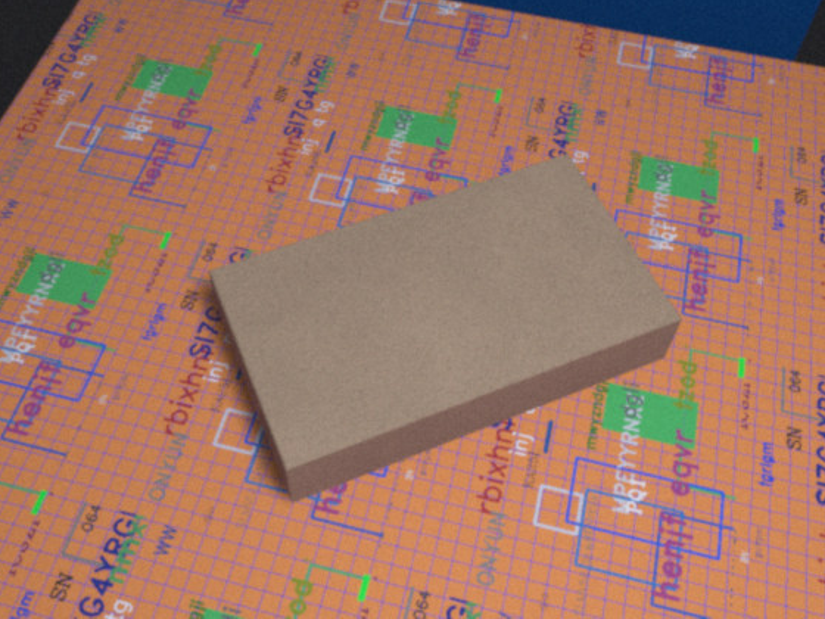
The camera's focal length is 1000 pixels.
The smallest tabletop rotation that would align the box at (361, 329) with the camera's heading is 64 deg.
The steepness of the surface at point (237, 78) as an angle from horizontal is 0 deg.
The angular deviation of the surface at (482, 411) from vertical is 0 deg.
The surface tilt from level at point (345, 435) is 1 deg.
